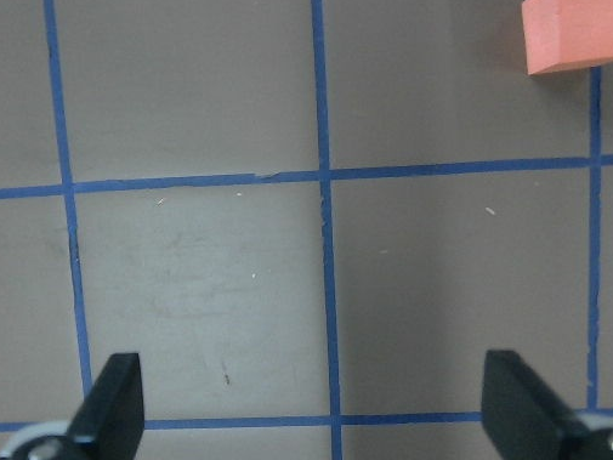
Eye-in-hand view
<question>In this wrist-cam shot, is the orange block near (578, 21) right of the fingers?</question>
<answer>Yes</answer>
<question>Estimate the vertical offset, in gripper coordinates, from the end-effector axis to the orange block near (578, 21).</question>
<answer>Up: 13.5 centimetres</answer>
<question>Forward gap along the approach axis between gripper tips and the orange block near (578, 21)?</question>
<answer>About 31.8 centimetres</answer>
